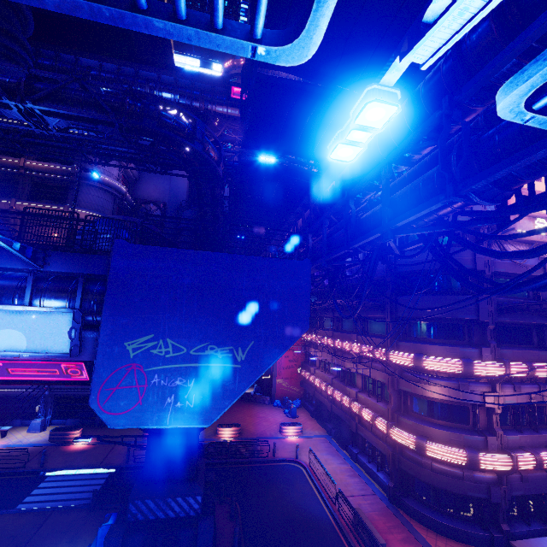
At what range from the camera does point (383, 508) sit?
16.8m

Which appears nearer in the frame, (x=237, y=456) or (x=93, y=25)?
(x=237, y=456)

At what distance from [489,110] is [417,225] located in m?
3.07

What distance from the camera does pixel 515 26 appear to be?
5285 millimetres

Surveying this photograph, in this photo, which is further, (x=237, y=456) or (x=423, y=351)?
(x=237, y=456)

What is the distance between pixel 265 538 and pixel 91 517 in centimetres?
945

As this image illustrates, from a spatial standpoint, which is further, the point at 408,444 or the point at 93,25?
the point at 93,25

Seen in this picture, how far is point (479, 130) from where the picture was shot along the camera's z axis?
21.8ft

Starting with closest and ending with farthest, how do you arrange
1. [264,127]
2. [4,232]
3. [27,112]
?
[264,127], [27,112], [4,232]

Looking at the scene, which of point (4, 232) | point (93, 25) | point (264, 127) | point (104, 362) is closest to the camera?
point (104, 362)

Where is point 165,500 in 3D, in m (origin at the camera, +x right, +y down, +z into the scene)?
(-4.47, 9.38, 11.30)

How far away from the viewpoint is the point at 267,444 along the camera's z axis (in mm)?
24312

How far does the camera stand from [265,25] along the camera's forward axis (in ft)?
24.5

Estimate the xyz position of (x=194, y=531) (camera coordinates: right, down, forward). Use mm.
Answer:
(-3173, 10342, 10977)

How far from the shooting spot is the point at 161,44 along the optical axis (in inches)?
2474

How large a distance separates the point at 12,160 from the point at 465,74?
1627 inches

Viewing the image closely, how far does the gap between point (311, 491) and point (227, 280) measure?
1710 cm

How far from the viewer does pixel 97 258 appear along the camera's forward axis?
31.2 ft

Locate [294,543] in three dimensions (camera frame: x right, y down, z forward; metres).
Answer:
(1.08, 13.86, 14.05)

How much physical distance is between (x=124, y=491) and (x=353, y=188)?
20294 millimetres

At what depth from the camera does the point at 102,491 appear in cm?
1716

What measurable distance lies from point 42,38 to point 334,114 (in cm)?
6769

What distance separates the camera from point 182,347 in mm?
9562
